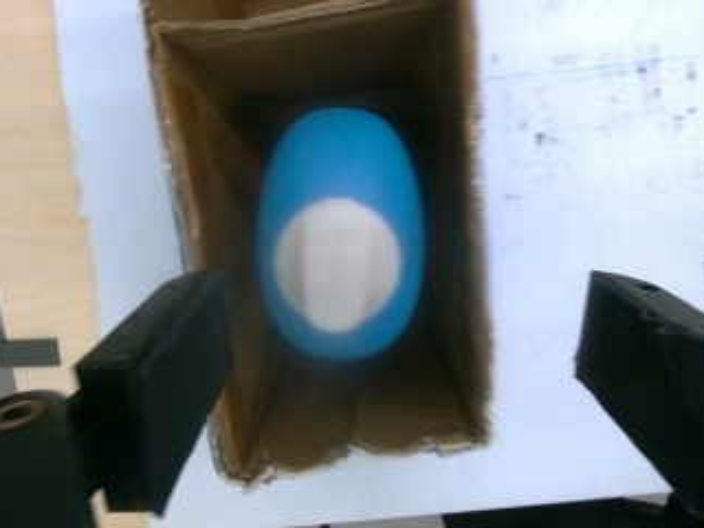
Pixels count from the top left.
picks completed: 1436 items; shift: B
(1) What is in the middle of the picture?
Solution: It is a blue, rounded bottle-like object with a pale round cap.
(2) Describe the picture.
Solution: A blue bottle-like object with a pale round cap sits inside an open cardboard box on a white surface, with black gripper fingers on either side.
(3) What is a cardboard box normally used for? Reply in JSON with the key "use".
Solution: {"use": "storing or shipping things"}
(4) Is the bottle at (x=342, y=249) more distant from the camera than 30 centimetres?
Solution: no
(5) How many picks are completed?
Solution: 1436 items have been picked.
